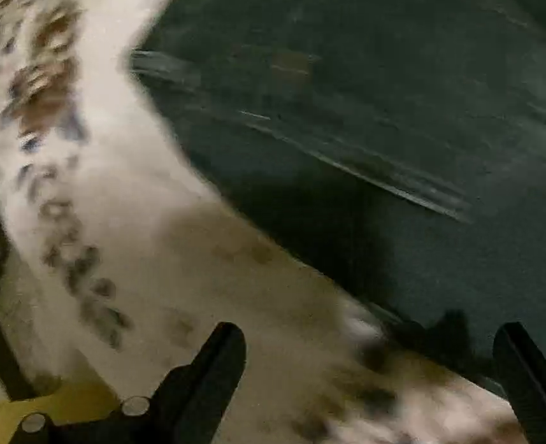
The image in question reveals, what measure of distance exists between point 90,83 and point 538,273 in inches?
14.73

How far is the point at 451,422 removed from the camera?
0.160 meters

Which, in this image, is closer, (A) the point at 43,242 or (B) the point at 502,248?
(B) the point at 502,248

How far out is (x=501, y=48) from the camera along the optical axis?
0.147 meters

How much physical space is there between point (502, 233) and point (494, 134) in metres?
0.045

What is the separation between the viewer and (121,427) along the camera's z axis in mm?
69

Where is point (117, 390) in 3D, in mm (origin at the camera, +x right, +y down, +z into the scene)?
(-135, 136, 284)

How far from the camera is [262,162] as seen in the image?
19.9 cm

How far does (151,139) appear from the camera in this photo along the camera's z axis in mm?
270

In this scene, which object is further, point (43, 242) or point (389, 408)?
point (43, 242)

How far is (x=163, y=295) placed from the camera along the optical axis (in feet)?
0.884

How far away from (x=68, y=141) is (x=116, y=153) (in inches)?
3.21

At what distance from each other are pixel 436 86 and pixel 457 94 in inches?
0.41

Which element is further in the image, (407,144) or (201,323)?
(201,323)

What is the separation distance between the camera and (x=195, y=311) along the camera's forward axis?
25.5 centimetres

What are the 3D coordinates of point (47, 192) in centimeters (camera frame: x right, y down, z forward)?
(-23.2, -2.9, 34.7)

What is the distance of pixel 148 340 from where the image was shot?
27.3 cm
